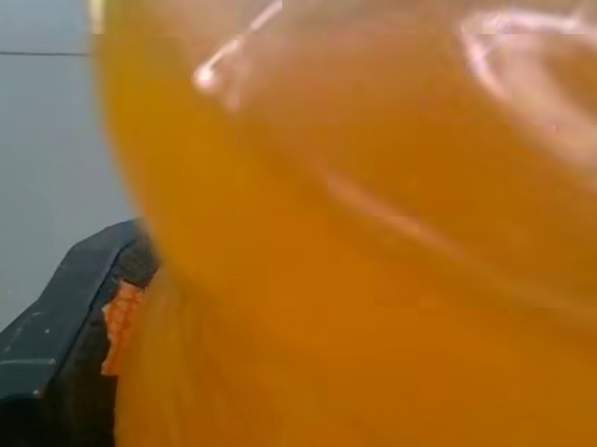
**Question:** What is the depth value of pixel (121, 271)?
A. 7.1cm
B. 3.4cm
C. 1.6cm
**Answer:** A

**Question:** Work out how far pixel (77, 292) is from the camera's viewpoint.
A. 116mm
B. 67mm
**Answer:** B

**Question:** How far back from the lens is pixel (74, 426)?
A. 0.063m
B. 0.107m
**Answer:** A

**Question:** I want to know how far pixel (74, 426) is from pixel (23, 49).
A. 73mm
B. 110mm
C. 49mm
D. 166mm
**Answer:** D

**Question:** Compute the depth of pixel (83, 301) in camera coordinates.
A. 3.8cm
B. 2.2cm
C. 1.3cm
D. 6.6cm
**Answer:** D

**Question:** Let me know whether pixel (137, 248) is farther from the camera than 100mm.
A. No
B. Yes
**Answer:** A

